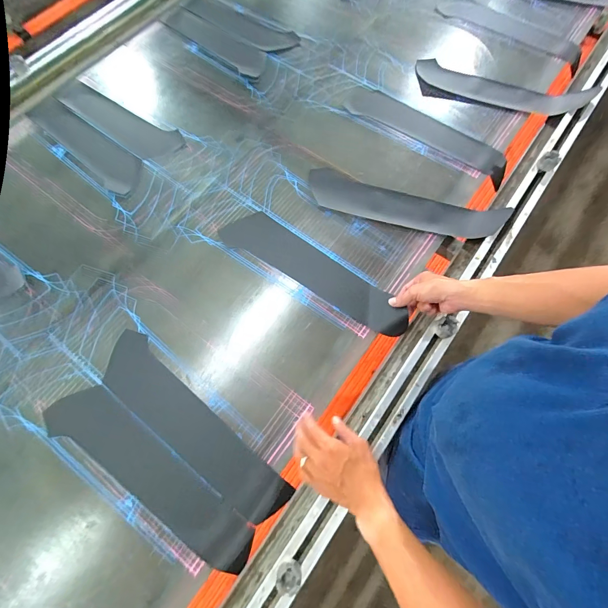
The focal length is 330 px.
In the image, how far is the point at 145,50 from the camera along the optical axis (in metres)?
1.086

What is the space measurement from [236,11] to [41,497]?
1.428 meters

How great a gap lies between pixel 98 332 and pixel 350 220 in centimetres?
59.5

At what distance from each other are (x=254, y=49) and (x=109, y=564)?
1.258 metres

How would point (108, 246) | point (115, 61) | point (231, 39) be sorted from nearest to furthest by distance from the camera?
point (108, 246) → point (231, 39) → point (115, 61)

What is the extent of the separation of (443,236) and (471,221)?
0.064 metres

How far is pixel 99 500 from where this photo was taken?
574 millimetres

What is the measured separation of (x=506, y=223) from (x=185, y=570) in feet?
2.950

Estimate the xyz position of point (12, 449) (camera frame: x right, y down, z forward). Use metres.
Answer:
(-0.552, 0.276, 0.617)

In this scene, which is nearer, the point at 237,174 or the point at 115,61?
the point at 237,174

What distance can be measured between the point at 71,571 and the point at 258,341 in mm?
486

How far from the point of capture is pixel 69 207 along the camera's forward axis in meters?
0.786

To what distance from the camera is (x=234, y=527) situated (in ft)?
1.839

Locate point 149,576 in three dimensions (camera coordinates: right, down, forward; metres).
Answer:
(-0.260, 0.459, 0.548)

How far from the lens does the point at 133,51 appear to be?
109.7 centimetres

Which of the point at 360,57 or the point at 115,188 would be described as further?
the point at 360,57

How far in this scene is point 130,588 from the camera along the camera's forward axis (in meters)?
0.542

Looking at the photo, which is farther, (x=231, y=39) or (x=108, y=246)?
(x=231, y=39)

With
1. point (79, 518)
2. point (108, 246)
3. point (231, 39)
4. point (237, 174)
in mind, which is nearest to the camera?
point (79, 518)

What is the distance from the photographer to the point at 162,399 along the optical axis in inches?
25.30

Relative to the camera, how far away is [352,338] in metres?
0.668

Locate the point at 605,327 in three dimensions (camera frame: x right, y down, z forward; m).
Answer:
(0.241, 0.019, 0.261)

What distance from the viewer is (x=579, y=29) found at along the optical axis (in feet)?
2.957
